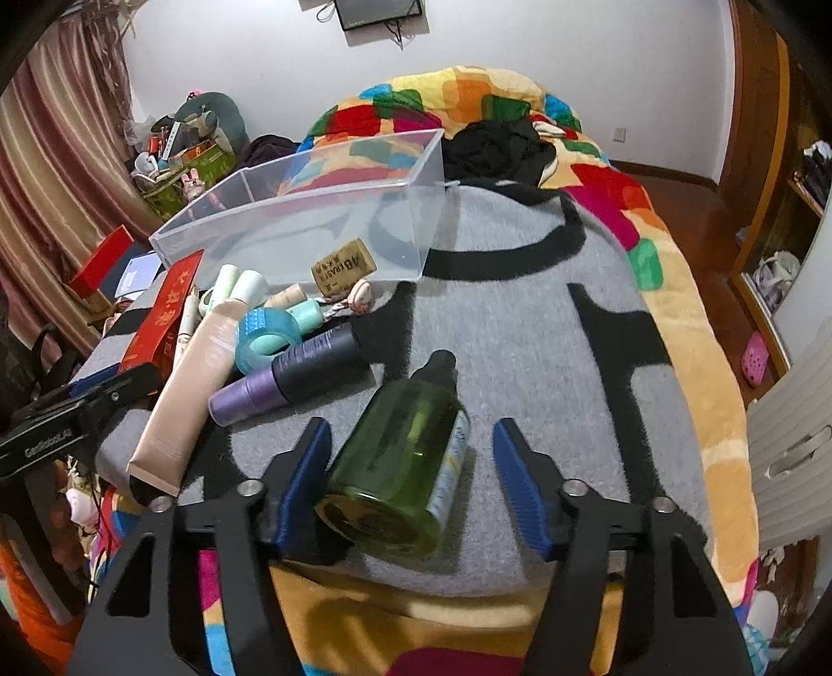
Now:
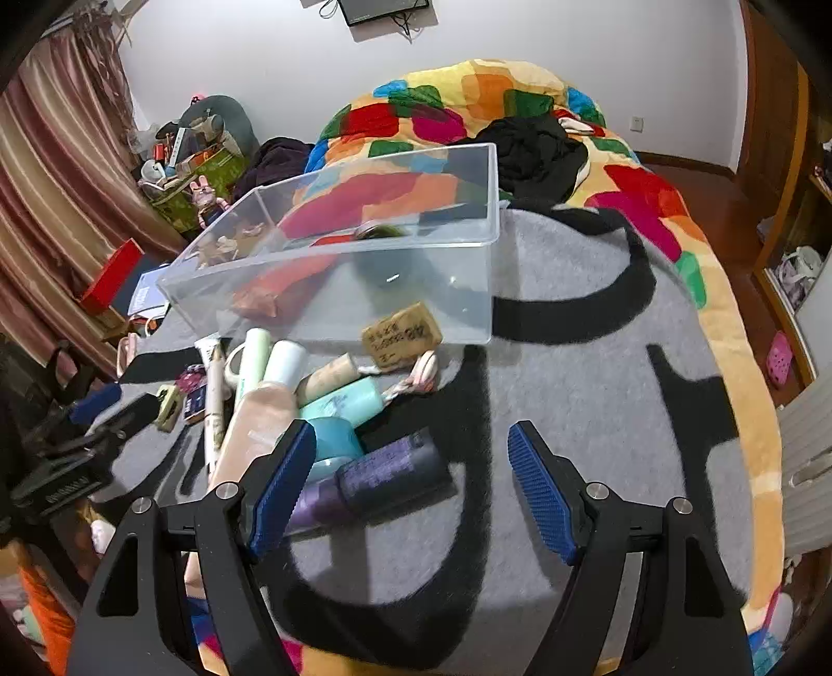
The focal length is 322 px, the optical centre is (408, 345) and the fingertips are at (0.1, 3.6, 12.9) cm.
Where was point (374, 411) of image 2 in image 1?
[315, 324]
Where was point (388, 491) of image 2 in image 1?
[312, 369]
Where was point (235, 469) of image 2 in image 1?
[195, 364]
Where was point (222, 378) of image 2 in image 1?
[196, 308]
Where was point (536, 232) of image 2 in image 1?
[477, 202]
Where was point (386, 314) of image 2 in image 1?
[333, 256]
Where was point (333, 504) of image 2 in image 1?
[268, 388]
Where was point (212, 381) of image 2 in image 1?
[188, 310]
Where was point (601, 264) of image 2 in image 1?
[533, 224]
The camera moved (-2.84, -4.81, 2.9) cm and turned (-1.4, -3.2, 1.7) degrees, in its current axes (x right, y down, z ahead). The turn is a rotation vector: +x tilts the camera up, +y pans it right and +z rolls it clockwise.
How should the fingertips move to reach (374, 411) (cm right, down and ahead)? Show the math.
In image 1: (315, 324)
Lens distortion: small
With the camera's turn undone = (315, 324) rotated by (1.4, 3.2, -1.7) degrees = (333, 319)
Parallax in y = 319 - 411 = -92 px
Pixels from centre = 319 - 345 = -26 px
Depth = (focal length · move down - pixels from centre · move ahead) / parallax = (322 · (-4.81) - (-26) · 2.9) / (-92) = (-1548.82 - (-75.4)) / (-92) = -1473.42 / (-92) = 16.0 cm
Right of the camera = (x - centre x) · depth / focal length = (374 - 408) · 16.0 / 322 = -1.7 cm
Down from the camera = (y - centre y) · depth / focal length = (411 - 345) · 16.0 / 322 = 3.3 cm
From the fingertips = (right, down, depth) - fingertips = (-1.7, 3.3, 16.0) - (0.1, 3.6, 12.9) = (-1.8, -0.3, 3.1) cm
Would closing now pinch that exact spot? no
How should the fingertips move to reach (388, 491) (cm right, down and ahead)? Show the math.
In image 1: (312, 369)
Lens distortion: small
With the camera's turn undone = (312, 369) rotated by (1.4, 3.2, -1.7) degrees = (332, 363)
Parallax in y = 363 - 491 = -128 px
Pixels from centre = 363 - 345 = 18 px
Depth = (focal length · move down - pixels from centre · move ahead) / parallax = (322 · (-4.81) - 18 · 2.9) / (-128) = (-1548.82 - 52.2) / (-128) = -1601.02 / (-128) = 12.5 cm
Right of the camera ≈ -0.9 cm
Down from the camera ≈ 6.1 cm
From the fingertips = (right, down, depth) - fingertips = (-0.9, 6.1, 12.5) - (0.1, 3.6, 12.9) = (-1.0, 2.5, -0.4) cm
Would closing now pinch that exact spot? no
